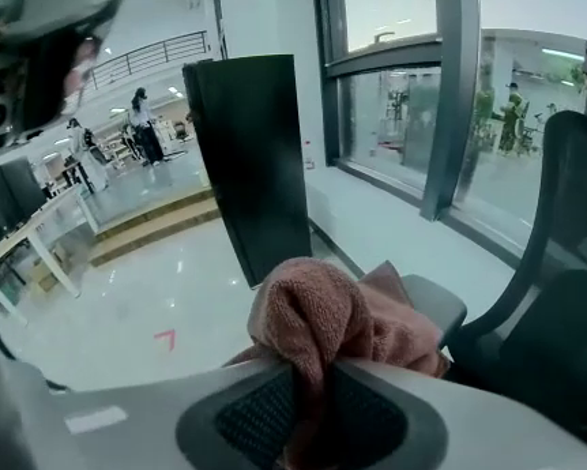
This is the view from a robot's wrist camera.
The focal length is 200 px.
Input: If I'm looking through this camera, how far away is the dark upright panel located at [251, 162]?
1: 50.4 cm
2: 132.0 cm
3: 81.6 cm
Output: 3
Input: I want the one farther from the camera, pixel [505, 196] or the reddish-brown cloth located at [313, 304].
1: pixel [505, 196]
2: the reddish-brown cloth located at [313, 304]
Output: 1
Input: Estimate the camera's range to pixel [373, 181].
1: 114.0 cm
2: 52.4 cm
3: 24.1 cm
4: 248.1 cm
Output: 1
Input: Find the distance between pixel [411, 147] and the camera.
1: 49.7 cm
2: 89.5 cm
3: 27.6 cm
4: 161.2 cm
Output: 2
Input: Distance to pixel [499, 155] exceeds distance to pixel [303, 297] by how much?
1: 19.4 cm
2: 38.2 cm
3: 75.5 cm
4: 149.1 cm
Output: 2
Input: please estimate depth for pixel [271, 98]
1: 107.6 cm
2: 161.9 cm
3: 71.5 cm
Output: 3
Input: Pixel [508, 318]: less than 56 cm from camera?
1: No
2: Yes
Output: 2
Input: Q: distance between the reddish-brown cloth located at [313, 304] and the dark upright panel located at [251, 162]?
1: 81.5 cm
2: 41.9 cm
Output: 1
